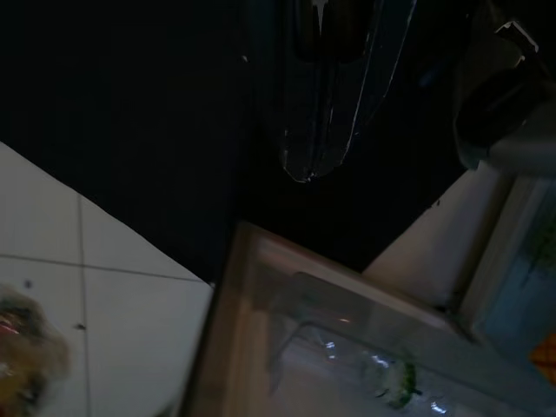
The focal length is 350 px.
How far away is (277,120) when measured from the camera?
81mm

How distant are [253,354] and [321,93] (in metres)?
0.331

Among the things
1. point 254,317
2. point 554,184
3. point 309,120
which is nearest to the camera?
point 309,120

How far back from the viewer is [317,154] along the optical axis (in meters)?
0.090

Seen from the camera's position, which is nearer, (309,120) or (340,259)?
(309,120)

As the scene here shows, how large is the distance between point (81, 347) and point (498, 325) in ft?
2.981

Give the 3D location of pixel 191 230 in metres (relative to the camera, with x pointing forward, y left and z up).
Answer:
(0.647, 0.170, -0.034)

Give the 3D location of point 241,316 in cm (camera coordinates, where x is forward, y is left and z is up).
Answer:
(39.5, 4.6, -12.1)

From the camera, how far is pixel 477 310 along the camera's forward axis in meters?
0.717

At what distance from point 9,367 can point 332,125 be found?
0.922 metres

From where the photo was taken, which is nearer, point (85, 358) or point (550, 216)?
point (550, 216)

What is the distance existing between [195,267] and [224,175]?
0.203 m

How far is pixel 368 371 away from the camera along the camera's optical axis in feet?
1.174

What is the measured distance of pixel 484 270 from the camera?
2.334 feet

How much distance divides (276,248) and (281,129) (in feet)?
1.697

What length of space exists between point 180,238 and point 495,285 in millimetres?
638

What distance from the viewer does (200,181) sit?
0.609 metres

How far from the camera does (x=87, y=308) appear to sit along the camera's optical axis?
0.733m

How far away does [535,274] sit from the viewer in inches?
24.50

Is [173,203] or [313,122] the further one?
[173,203]

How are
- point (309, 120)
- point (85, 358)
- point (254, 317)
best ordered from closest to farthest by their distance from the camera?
point (309, 120) → point (254, 317) → point (85, 358)

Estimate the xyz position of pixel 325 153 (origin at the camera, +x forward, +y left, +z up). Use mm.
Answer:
(89, -12, 16)

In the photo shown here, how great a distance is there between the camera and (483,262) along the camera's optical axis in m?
0.715
